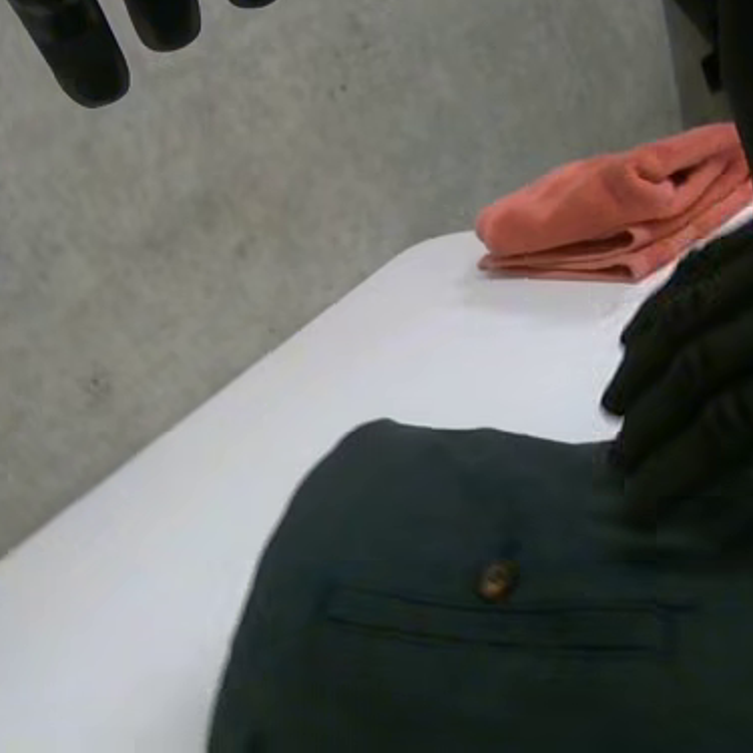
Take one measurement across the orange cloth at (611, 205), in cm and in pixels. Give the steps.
Actual size: about 10.3 cm
Endpoints: (597, 154), (632, 280)
Size in pixels = sqrt((632 - 597)^2 + (280 - 154)^2) = 131 px
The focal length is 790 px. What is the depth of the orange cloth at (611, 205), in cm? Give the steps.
Distance from the camera = focal length * actual size / size in pixels = 790 * 10.3 / 131 = 62.1 cm
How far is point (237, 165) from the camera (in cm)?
81.9
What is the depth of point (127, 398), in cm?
70.8
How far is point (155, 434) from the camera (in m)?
0.723
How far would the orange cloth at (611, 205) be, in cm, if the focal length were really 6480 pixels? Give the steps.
Distance from the camera = focal length * actual size / size in pixels = 6480 * 10.3 / 131 = 509.5 cm
